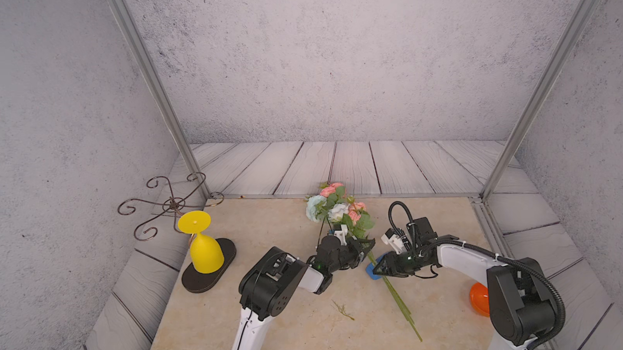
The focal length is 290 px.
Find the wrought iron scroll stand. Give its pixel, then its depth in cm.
(171, 204), 76.9 cm
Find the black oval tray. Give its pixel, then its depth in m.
(193, 281), 0.960 m
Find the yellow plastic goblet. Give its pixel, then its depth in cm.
(207, 258), 76.8 cm
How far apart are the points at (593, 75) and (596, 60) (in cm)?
3.4
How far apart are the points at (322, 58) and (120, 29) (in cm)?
53.8
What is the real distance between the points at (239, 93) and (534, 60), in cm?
90.3
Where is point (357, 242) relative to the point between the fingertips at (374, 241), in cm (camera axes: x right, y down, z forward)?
-6.1, -0.1, -4.2
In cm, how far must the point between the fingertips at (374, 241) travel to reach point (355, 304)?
21.1
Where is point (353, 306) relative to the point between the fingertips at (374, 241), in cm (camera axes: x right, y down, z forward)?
-7.4, 20.0, -4.4
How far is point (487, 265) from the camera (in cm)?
54.9
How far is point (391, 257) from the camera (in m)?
0.839
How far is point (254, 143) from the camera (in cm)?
109.2
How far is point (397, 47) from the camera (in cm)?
84.7
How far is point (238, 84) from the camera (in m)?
0.924
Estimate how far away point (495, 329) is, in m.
0.536
